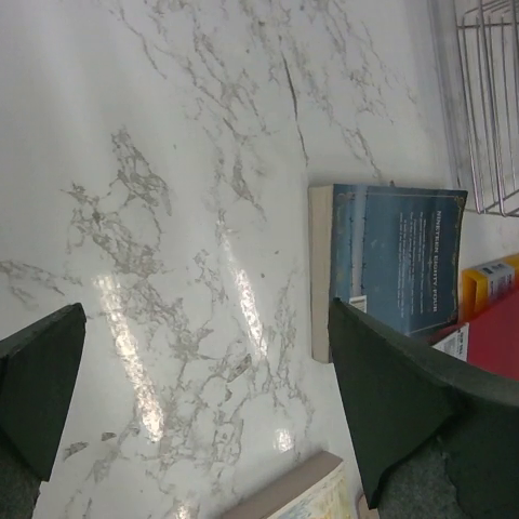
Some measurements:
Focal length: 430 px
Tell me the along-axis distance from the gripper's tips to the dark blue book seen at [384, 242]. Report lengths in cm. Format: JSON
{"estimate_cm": 17.1}
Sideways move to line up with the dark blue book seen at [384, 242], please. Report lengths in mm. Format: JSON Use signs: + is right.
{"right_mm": 157}
